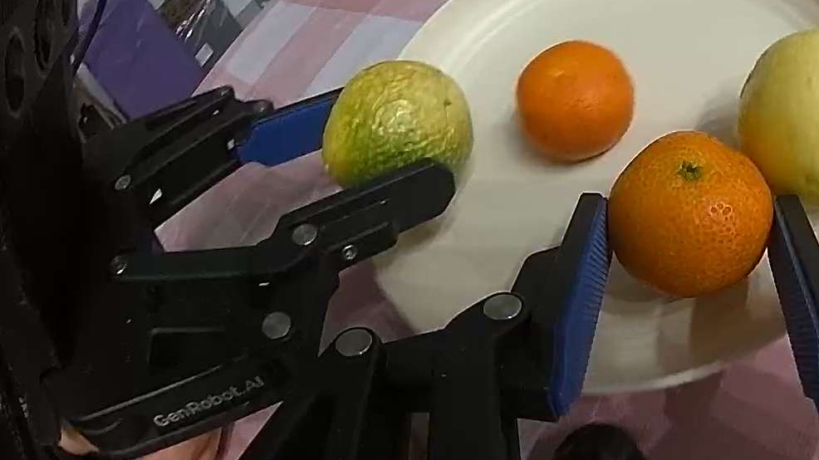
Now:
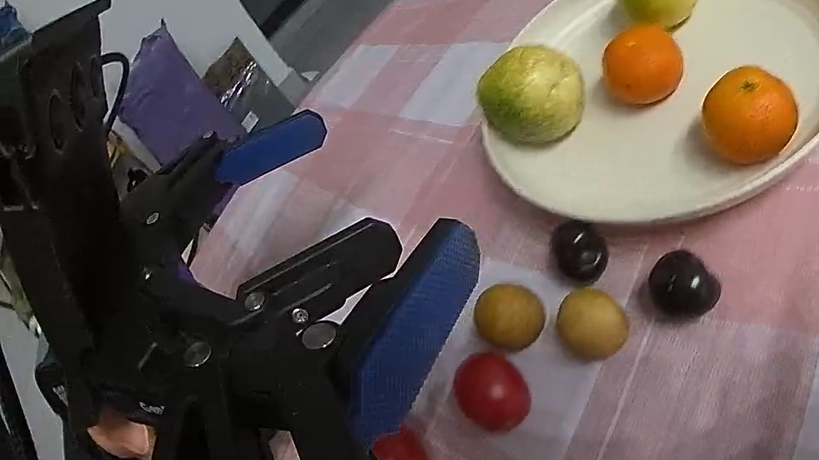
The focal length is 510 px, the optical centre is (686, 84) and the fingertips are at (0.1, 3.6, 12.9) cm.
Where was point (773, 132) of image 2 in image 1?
[735, 251]
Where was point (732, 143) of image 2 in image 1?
[666, 262]
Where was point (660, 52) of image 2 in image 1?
[600, 88]
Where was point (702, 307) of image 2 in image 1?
out of view
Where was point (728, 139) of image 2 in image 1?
[659, 256]
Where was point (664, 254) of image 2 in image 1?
[574, 429]
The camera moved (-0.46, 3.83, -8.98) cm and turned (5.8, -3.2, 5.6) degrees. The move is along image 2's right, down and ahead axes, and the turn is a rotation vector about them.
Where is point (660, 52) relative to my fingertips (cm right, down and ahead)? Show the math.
Same point in image 1: (600, 88)
Lens distortion: small
Corrected for the turn = (600, 88) rotated by (-5.8, 3.2, -5.6) degrees = (632, 147)
Disparity in y = 147 - 52 = 95 px
Pixels from centre = 147 - 84 = 63 px
Depth = (focal length * move down - pixels from centre * move ahead) / disparity = (510 * 3.83 - 63 * (-8.98)) / 95 = (1953.3 - (-565.74)) / 95 = 2519.04 / 95 = 26.5 cm
Right of the camera = (x - centre x) * depth / focal length = (660 - 686) * 26.5 / 510 = -1.4 cm
Down from the camera = (y - centre y) * depth / focal length = (52 - 84) * 26.5 / 510 = -1.7 cm
From the fingertips = (right, down, depth) - fingertips = (-1.4, -1.7, 26.5) - (0.1, 3.6, 12.9) = (-1.5, -5.3, 13.6) cm
Between the fingers? no
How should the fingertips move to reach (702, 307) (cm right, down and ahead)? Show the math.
Same point in image 1: out of view, so can't triangulate
Depth: about 17.9 cm
Right of the camera: about 0.6 cm
Down from the camera: about 8.4 cm
From the fingertips = (right, down, depth) - fingertips = (0.6, 8.4, 17.9) - (0.1, 3.6, 12.9) = (0.5, 4.8, 5.0) cm
Between the fingers? no
